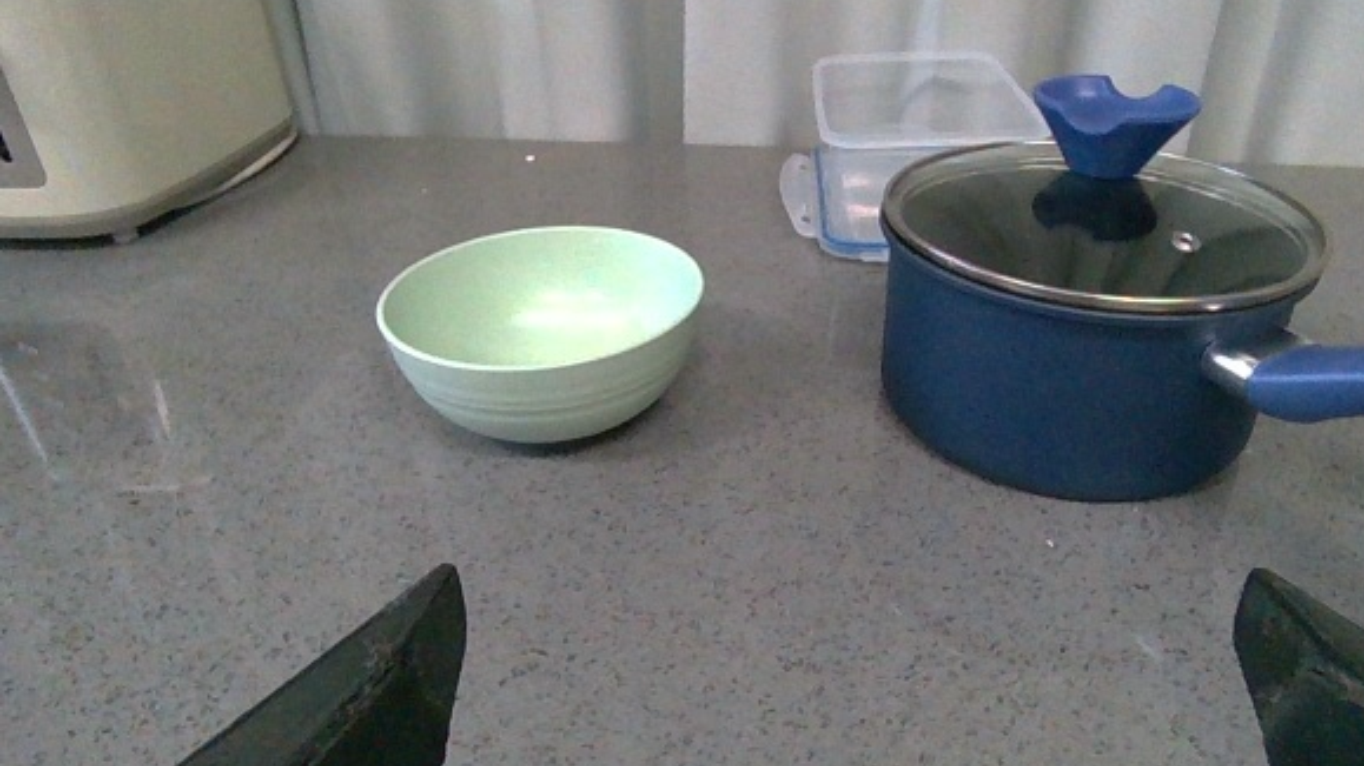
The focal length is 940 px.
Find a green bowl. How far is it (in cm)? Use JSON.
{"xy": [543, 335], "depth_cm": 44.0}
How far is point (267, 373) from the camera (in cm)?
43.7
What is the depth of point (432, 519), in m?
0.347
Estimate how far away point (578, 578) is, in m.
0.320
